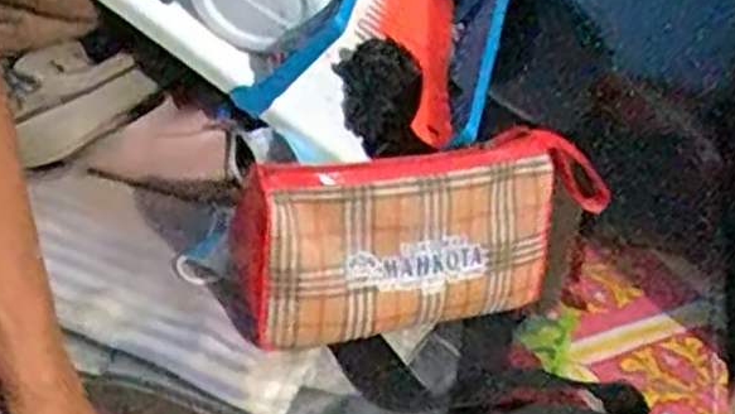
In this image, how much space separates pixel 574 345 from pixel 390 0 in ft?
1.006

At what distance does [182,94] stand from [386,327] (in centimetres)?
23.1

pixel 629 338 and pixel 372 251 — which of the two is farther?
pixel 629 338

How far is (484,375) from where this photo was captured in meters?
0.626

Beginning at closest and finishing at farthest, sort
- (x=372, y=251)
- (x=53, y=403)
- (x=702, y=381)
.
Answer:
(x=53, y=403) → (x=372, y=251) → (x=702, y=381)

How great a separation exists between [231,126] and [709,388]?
1.238 ft

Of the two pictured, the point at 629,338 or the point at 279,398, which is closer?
the point at 279,398

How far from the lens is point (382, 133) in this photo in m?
0.670

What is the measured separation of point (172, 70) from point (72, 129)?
0.089m

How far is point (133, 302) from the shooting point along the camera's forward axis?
0.618 m

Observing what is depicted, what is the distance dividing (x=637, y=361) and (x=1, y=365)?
0.430 m

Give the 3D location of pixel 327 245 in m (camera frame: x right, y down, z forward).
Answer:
(-0.024, 0.022, 0.569)

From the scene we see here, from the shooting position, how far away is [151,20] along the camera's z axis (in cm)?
61.9

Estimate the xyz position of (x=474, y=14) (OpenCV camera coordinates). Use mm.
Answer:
(93, -167, 834)

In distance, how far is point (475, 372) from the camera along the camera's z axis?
62.5cm

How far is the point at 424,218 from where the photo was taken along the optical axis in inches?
22.82

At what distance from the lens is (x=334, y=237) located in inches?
22.41

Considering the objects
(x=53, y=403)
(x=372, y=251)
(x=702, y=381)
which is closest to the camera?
(x=53, y=403)

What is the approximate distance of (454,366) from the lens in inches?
24.60

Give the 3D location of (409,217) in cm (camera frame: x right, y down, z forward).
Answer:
(2.5, 0.6, 57.7)

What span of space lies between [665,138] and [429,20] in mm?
206

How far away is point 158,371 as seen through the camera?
0.587 meters

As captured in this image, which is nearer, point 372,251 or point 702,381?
point 372,251
